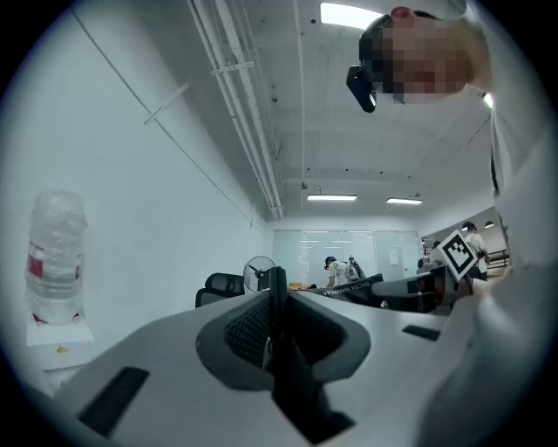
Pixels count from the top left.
estimated depth of the spot at <236, 197>:
2.34 m.
the spot at <218, 183>/the spot at <292, 148> farther from lens:
The spot at <292, 148>.
the spot at <324, 239> distance from lens:
4.25 m.
measured depth of the spot at <281, 109>:
2.13 m.
the spot at <263, 235> depth estimate:
4.40 m.
the spot at <170, 298> depth value:
0.87 m.
the spot at <281, 109>–the spot at <236, 197> distance:
1.98 m.
